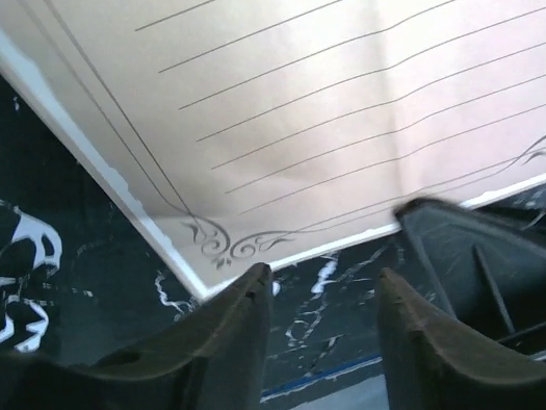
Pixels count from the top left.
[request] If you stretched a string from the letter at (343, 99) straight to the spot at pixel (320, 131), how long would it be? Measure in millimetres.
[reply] 14
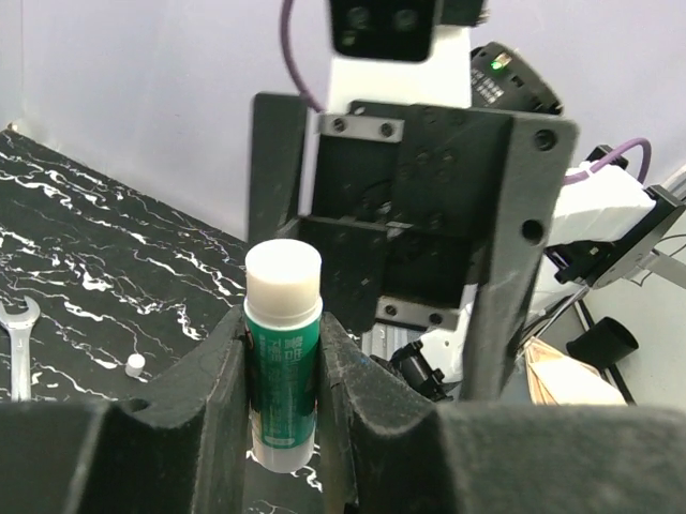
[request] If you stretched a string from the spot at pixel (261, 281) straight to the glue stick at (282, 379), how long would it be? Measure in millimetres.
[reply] 28
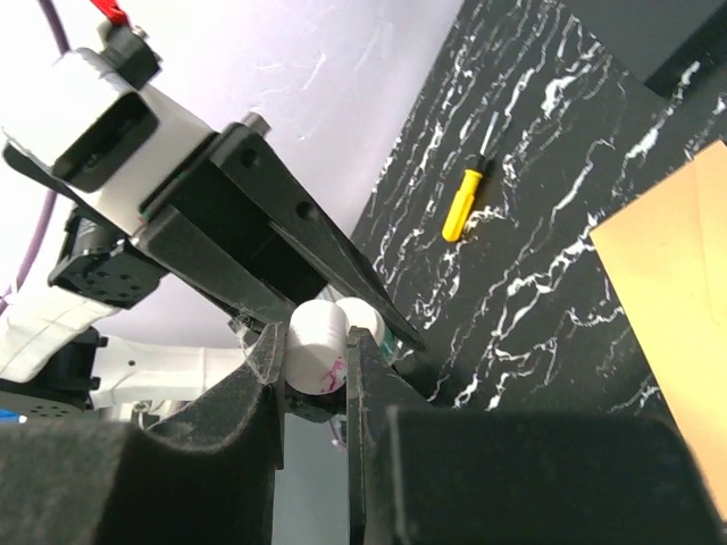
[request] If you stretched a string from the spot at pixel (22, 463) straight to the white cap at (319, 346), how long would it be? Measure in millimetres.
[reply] 104
